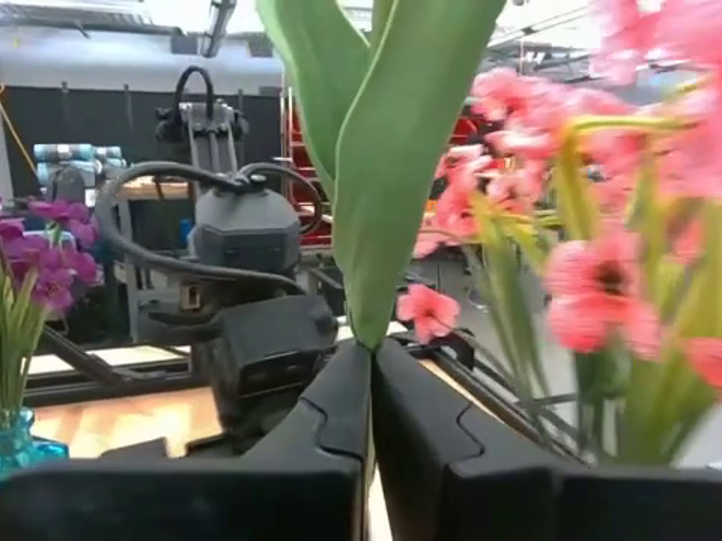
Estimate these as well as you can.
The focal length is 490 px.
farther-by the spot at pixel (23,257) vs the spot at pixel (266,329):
3.8 inches
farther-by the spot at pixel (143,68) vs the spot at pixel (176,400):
138.4 inches
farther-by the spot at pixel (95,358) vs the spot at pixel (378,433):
22.4 inches
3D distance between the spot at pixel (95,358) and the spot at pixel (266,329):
20.8 inches
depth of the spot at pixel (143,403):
25.8 inches
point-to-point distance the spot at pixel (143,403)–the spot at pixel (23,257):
14.4 inches
